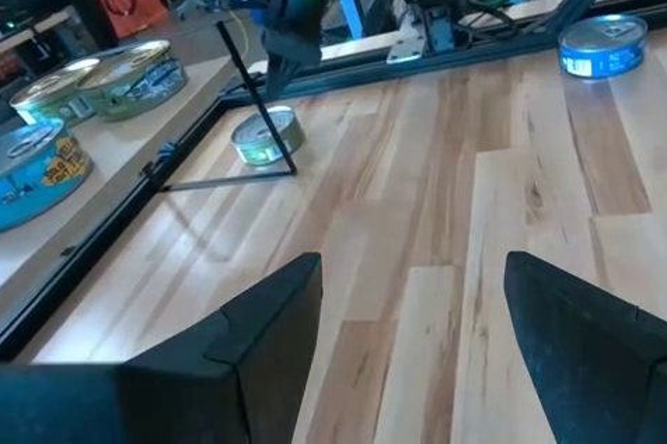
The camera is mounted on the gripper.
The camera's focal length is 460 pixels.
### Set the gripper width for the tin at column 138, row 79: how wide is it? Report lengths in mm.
81 millimetres

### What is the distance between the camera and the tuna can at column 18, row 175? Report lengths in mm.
271 millimetres

